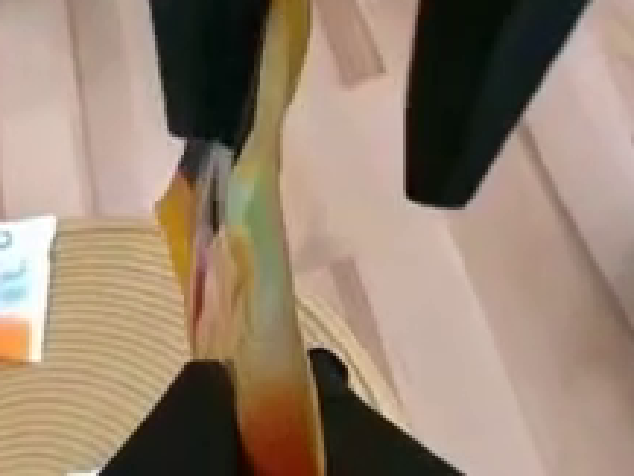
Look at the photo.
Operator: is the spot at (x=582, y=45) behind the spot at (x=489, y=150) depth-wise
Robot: Yes
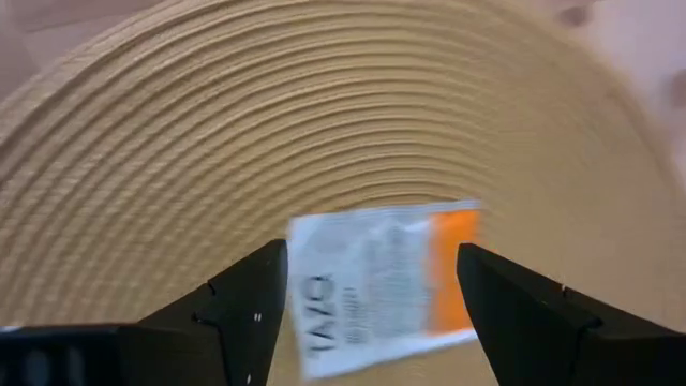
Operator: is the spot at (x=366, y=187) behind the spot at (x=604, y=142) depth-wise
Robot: No
